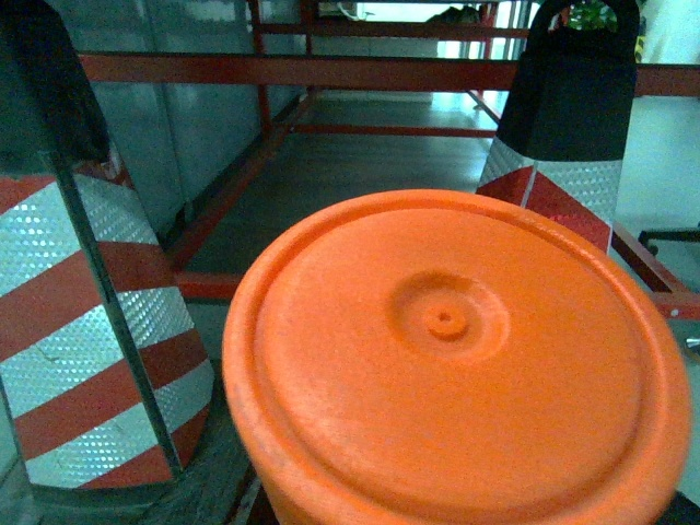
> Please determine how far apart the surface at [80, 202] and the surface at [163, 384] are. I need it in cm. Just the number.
24.9
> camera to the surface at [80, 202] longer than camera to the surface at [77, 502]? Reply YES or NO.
NO
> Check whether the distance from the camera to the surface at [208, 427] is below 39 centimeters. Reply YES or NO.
NO
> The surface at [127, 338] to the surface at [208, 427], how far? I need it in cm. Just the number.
26.8
